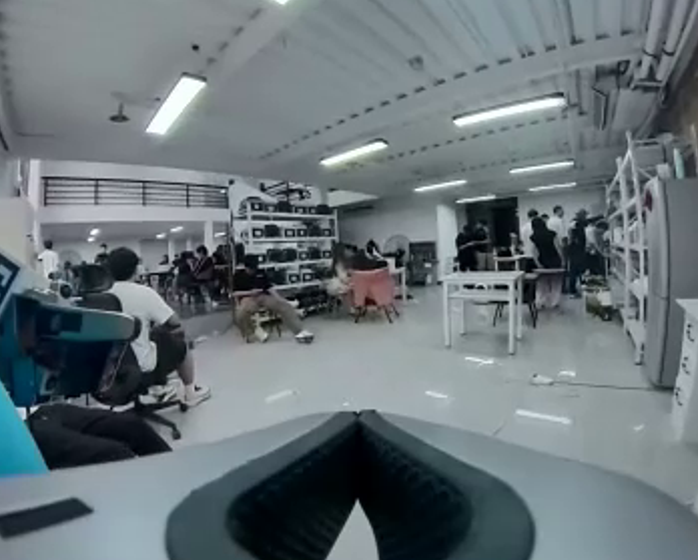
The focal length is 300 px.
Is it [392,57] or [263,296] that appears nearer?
[392,57]

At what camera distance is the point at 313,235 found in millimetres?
5560

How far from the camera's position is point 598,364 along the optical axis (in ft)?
7.30

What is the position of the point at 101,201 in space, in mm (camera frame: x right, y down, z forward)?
(-4254, -1304, 4371)

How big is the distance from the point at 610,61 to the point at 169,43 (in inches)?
148.82

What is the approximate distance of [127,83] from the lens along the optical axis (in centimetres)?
224.9

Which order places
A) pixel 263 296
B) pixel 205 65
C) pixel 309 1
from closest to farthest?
pixel 309 1
pixel 205 65
pixel 263 296

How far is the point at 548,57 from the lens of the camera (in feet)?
7.02

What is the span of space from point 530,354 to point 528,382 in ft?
2.23

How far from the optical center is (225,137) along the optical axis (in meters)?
3.98

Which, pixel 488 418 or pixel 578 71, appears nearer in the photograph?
pixel 488 418

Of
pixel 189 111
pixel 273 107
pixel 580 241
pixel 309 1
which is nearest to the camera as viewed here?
pixel 309 1

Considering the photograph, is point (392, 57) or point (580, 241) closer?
point (392, 57)

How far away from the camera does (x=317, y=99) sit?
321.0cm

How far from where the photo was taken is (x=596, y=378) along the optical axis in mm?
1992

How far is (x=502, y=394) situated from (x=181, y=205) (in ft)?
18.32

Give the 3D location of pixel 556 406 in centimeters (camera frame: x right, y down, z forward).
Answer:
(141.2, 88.0, 177.3)

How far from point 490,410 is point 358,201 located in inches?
183.08

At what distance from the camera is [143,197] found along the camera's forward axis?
15.430 ft

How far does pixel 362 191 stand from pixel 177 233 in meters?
3.48

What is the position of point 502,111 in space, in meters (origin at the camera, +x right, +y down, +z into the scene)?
(1.590, -1.753, 2.723)

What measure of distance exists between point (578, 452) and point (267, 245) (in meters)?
4.67

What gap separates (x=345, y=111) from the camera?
3.57 meters
